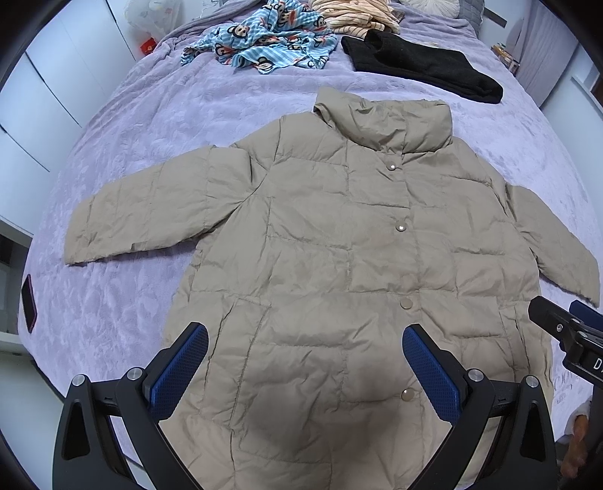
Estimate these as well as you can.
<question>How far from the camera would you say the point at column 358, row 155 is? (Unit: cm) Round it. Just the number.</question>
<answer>31</answer>
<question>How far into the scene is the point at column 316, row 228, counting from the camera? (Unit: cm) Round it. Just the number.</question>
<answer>28</answer>
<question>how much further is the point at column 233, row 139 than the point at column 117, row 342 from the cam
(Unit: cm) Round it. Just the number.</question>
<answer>11</answer>
